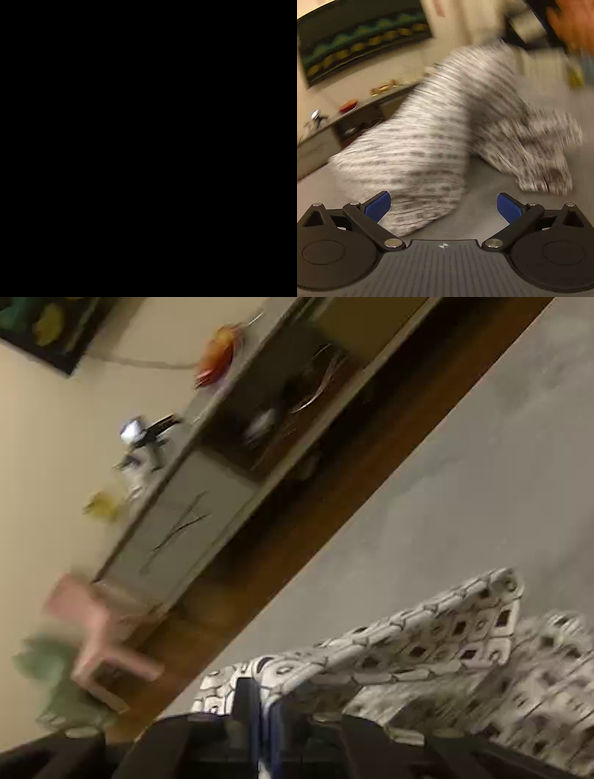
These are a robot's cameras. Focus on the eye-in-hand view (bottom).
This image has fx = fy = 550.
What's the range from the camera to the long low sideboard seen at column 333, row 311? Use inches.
54.6 inches
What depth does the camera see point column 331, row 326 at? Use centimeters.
141.5 centimeters
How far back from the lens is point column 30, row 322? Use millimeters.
1557 millimeters
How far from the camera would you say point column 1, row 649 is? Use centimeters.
253.3 centimeters
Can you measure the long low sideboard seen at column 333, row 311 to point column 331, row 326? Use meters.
0.043 meters
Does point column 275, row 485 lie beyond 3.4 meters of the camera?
No
